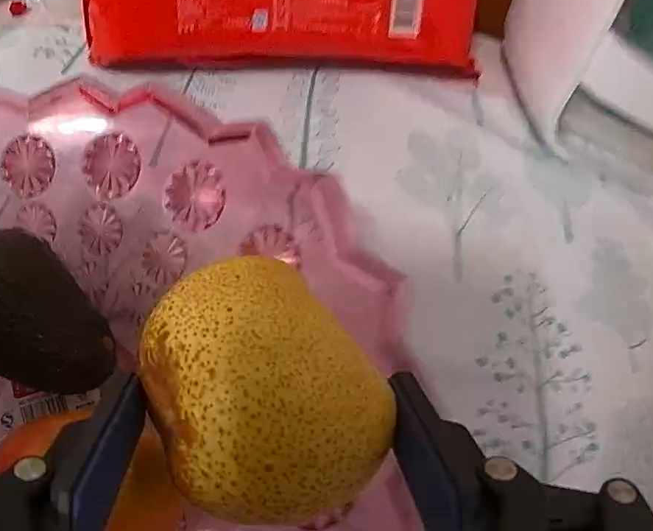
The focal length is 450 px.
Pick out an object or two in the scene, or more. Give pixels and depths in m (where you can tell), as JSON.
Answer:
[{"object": "apple", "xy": [121, 512]}, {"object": "avocado", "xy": [19, 312], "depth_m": 0.130}, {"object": "speckled yellow pear", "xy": [262, 393], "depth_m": 0.086}]

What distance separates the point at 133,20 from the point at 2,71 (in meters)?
0.13

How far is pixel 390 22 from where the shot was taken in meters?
0.27

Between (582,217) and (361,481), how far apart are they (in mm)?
274

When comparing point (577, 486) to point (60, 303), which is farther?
point (577, 486)

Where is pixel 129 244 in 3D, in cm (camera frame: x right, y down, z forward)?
(-8.6, -0.9, 18.4)

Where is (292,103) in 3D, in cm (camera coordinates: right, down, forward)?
(-2.1, -10.7, 28.4)

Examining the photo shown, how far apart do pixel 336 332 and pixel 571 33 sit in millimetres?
276

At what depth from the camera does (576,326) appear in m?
0.24

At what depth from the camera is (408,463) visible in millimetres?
95

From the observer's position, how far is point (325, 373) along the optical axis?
3.64 inches

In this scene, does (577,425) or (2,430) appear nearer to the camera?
(2,430)

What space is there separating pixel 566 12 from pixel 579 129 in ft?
0.29

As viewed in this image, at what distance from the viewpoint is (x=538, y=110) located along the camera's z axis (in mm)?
300

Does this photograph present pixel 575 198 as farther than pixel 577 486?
Yes

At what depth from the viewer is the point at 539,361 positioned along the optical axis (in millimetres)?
221

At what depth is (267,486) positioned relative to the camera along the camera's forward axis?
0.08 m

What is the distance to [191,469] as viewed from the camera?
0.08 metres
